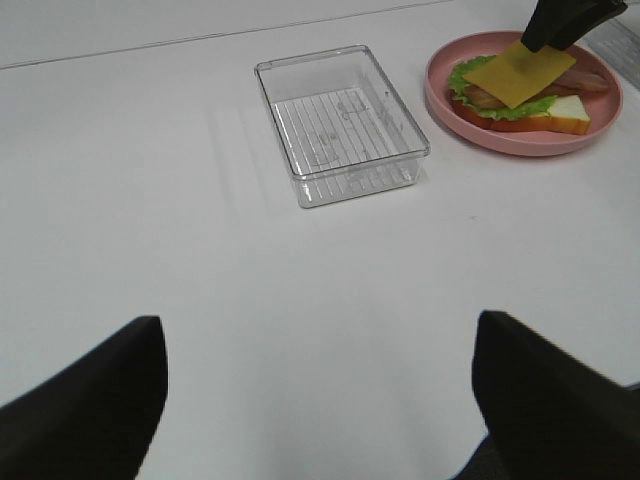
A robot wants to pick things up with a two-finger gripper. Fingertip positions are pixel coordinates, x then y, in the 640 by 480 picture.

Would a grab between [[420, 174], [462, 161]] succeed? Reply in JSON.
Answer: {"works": false, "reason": "finger_hits_object"}

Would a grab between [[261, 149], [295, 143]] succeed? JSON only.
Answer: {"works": true}

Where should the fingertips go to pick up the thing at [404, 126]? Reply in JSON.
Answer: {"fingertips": [[261, 144], [292, 134]]}

